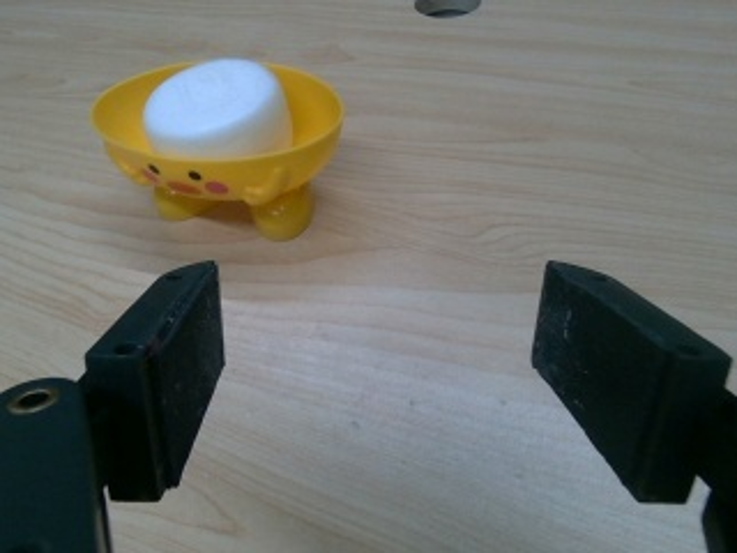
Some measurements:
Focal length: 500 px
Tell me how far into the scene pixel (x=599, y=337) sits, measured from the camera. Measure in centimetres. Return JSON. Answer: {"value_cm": 8.5}
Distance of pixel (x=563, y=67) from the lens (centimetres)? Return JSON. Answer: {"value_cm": 31.6}
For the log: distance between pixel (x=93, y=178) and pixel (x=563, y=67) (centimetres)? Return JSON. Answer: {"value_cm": 29.4}
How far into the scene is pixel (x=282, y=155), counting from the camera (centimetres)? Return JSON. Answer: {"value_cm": 19.9}
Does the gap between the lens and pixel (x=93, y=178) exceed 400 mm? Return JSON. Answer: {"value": false}
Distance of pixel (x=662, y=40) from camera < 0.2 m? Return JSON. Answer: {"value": false}
